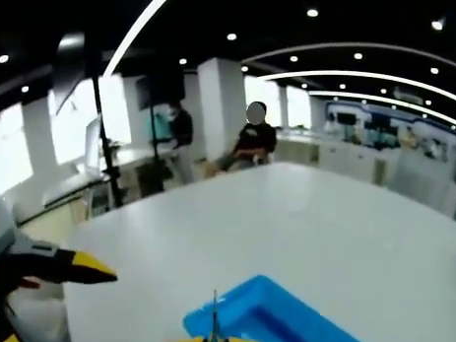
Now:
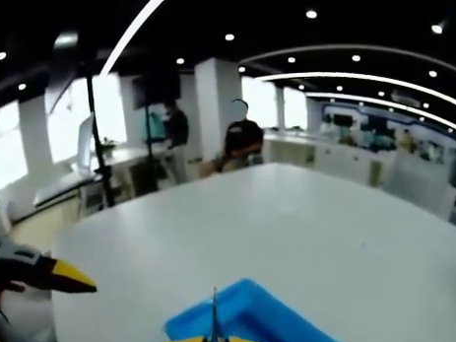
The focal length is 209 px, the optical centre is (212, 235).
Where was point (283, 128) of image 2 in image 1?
[287, 127]
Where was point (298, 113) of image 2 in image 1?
[302, 112]
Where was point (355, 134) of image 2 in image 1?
[358, 132]
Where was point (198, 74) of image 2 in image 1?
[201, 74]
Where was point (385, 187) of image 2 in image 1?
[390, 185]
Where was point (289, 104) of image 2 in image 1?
[292, 103]
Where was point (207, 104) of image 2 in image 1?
[211, 105]
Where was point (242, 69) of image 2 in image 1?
[245, 68]
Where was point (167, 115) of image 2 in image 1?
[172, 116]
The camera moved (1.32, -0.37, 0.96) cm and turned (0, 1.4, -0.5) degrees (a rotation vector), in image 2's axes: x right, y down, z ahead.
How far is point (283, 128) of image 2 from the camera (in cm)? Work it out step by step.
Same point in image 1: (287, 127)
Lens distortion: too large to triangulate
Depth ≈ 466.2 cm
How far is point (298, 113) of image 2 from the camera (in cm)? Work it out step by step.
Same point in image 1: (302, 112)
Lens distortion: too large to triangulate
Depth ≈ 480.4 cm
